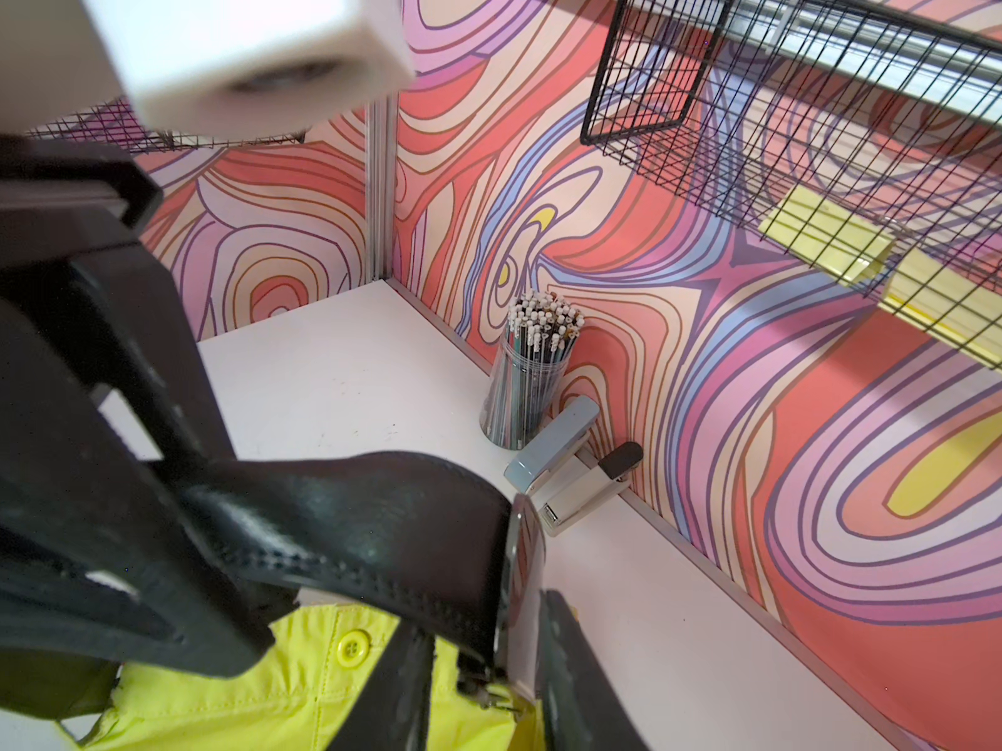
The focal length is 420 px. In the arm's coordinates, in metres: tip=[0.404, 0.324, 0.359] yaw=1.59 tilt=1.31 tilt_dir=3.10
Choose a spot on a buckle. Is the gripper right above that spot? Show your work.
Buckle: at (520, 572)
Spot straight below the gripper: (493, 614)
Gap right in the picture ≈ 0.006 m
Gap up in the picture ≈ 0.010 m
Picture right, in the arm's axes = (cos(yaw), sin(yaw)) = (cos(1.59), sin(1.59)) = (-0.019, 1.000)
Picture up, in the arm's axes = (-sin(yaw), cos(yaw)) = (-1.000, -0.019)
Move = gap right · picture right + gap up · picture up = 0.006 · (-0.019, 1.000) + 0.010 · (-1.000, -0.019) = (-0.010, 0.006) m
Target = tip + move = (0.404, 0.324) + (-0.010, 0.006) = (0.394, 0.330) m
Distance to move = √((-0.010)² + 0.006²) = 0.012 m
Lined up (within 0.02 m)? 0.012 < 0.02, so yes
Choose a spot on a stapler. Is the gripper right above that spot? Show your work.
Stapler: at (588, 487)
Spot straight below the gripper: (493, 614)
Gap right in the picture ≈ 0.183 m
Gap up in the picture ≈ 0.256 m
Picture right, in the arm's axes = (cos(yaw), sin(yaw)) = (cos(1.59), sin(1.59)) = (-0.019, 1.000)
Picture up, in the arm's axes = (-sin(yaw), cos(yaw)) = (-1.000, -0.019)
Move = gap right · picture right + gap up · picture up = 0.183 · (-0.019, 1.000) + 0.256 · (-1.000, -0.019) = (-0.259, 0.178) m
Target = tip + move = (0.404, 0.324) + (-0.259, 0.178) = (0.145, 0.502) m
Distance to move = √((-0.259)² + 0.178²) = 0.314 m
Lined up (within 0.02 m)? 0.314 ≥ 0.02, so no
